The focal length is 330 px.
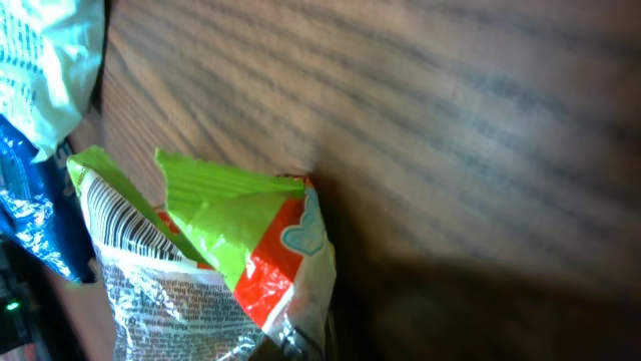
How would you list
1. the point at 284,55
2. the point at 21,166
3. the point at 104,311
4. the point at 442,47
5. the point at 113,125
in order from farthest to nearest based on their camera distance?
the point at 104,311
the point at 21,166
the point at 113,125
the point at 284,55
the point at 442,47

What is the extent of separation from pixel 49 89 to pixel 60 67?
17mm

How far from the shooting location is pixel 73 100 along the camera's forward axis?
168mm

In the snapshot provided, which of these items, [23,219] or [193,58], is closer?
[193,58]

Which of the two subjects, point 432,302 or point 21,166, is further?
point 21,166

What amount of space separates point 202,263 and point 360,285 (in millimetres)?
42

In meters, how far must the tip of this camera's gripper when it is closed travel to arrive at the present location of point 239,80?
0.070

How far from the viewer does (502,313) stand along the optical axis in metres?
0.067

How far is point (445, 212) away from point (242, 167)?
0.067m

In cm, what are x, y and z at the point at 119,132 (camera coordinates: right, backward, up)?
(-10.1, -16.5, 2.3)

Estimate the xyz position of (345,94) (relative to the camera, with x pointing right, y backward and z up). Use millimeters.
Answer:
(7, -79, 20)

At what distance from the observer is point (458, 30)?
0.061 m

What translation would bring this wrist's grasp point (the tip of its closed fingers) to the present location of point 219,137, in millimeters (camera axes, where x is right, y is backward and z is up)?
(-34, -19, 49)

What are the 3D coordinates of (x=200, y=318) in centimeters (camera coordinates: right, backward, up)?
(-3.0, -8.3, -3.6)

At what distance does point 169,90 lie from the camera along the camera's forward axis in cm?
12.7

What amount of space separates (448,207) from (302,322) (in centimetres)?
3.9

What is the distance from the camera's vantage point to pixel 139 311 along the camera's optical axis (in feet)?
0.276

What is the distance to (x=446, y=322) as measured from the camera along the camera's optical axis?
0.249 feet

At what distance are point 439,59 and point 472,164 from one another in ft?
0.072

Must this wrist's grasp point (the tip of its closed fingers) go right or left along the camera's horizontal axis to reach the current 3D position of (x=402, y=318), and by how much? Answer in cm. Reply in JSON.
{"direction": "right", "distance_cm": 2.2}

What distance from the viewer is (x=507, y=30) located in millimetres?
56

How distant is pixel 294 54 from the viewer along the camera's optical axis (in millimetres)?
86

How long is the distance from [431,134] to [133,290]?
3.23 inches

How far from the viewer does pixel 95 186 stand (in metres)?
0.080

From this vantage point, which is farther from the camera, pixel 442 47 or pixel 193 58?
pixel 193 58

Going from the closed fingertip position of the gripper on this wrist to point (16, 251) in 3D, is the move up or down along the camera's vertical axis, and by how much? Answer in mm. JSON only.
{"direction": "down", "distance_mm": 55}

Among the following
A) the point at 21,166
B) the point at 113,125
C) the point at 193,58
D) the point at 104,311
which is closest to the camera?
the point at 193,58
